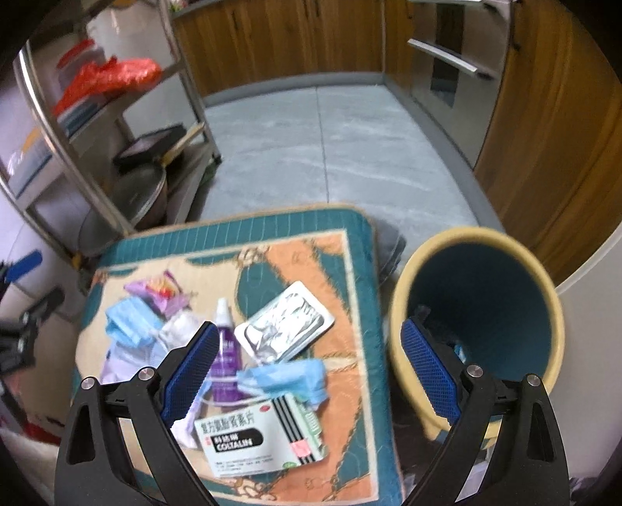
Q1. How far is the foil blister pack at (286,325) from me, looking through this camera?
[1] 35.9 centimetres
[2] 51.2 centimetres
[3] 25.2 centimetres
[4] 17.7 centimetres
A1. [3]

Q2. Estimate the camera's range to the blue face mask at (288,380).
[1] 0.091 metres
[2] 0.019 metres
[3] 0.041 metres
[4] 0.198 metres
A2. [4]

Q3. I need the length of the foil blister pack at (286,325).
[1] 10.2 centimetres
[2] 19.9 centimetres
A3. [1]

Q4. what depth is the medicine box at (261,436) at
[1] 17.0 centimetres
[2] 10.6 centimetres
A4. [1]

